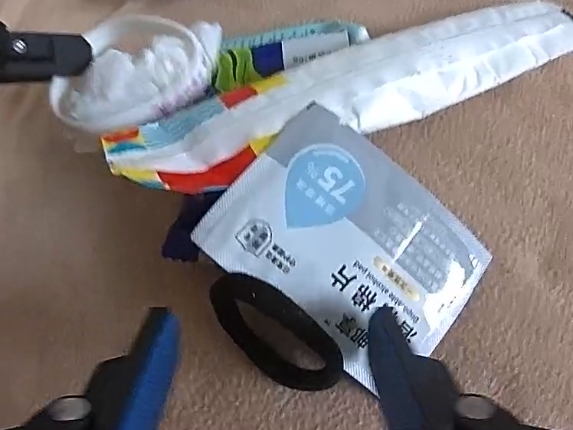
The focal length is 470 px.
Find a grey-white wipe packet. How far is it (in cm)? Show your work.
Pixel: (322, 218)
Edges: (249, 165), (446, 331)
Size in the image = √((446 - 249)² + (331 - 165)²) = 258 px
True size ≈ 7.8 cm
Depth = focal length · true size / size in the image = 470 · 7.8 / 258 = 14.2 cm
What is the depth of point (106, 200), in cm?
18.6
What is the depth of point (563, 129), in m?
0.159
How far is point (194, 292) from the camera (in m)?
0.155
